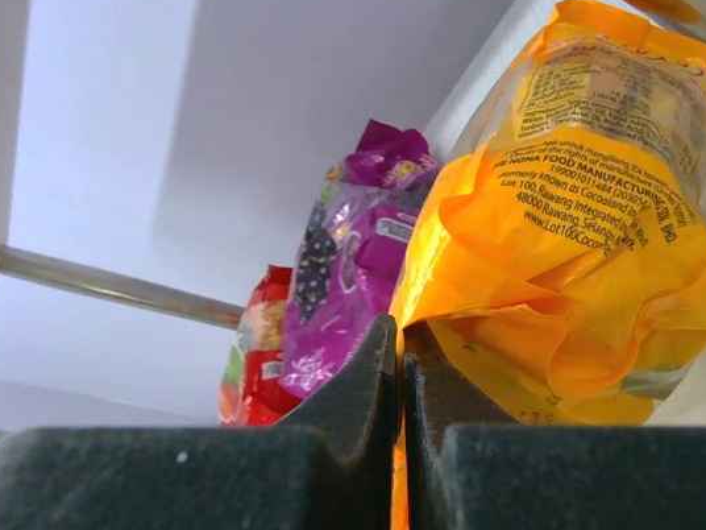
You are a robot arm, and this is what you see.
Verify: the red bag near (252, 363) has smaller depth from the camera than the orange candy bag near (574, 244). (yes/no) No.
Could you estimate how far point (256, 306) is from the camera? Roughly 45.2 cm.
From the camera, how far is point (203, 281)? Roughly 72.5 cm.
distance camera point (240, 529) Roughly 3.2 cm.
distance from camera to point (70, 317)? Roughly 80.0 cm.
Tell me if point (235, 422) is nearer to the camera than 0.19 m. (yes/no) No.
